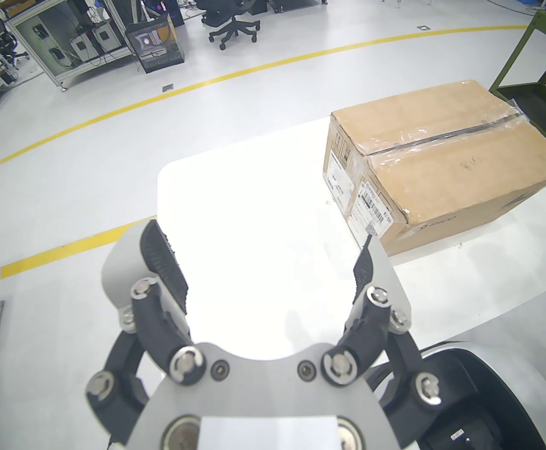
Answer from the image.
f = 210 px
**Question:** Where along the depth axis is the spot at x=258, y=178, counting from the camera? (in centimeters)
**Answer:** 41.5

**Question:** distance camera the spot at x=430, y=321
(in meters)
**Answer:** 0.287

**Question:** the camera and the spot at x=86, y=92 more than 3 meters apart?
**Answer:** no

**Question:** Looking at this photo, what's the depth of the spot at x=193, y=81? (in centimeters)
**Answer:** 158.3

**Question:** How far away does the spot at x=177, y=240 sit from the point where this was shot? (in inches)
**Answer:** 15.0

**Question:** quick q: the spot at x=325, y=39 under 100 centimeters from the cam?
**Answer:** no

